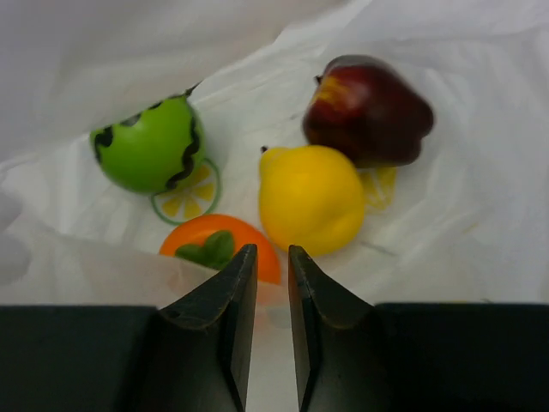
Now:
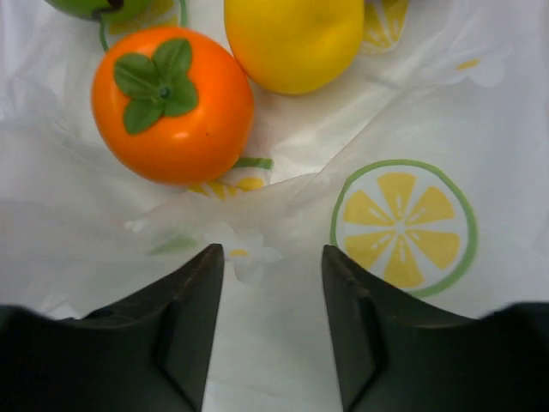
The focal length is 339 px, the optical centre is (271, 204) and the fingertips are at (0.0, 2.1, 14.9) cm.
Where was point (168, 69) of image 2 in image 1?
[216, 253]
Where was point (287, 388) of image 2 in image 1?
out of view
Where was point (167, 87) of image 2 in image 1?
[215, 265]
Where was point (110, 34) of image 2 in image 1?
[159, 198]
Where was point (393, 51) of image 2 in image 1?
[387, 214]
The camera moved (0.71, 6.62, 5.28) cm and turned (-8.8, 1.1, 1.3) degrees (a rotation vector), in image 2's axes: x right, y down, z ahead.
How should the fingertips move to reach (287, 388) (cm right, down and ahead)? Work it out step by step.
Match in image 1: out of view, so can't triangulate
Depth by eye ≈ 18.3 cm
Right of the camera = (x - centre x) * depth / focal length = (287 - 271) * 18.3 / 339 = 0.9 cm
Down from the camera = (y - centre y) * depth / focal length = (388 - 204) * 18.3 / 339 = 9.9 cm
Offset = (right, down, depth) - fingertips = (0.9, 9.9, 18.3) - (0.0, 2.1, 14.9) = (0.9, 7.8, 3.4) cm
Between the fingers? no
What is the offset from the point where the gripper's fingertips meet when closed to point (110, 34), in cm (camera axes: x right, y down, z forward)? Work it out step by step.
Match in image 1: (159, 198)
Lens distortion: small
Corrected for the turn = (159, 198) rotated by (8.8, -1.1, -1.3) degrees = (149, 148)
Disparity in y = 148 - 34 = 114 px
Pixels from centre = 148 - 204 = -56 px
Depth = (focal length * move down - pixels from centre * move ahead) / disparity = (339 * 6.62 - (-56) * 5.28) / 114 = (2244.18 - (-295.68)) / 114 = 2539.86 / 114 = 22.3 cm
Right of the camera ≈ -10.8 cm
Down from the camera ≈ -11.3 cm
Offset = (right, down, depth) - fingertips = (-10.8, -11.3, 22.3) - (0.0, 2.1, 14.9) = (-10.8, -13.4, 7.4) cm
Between the fingers? no
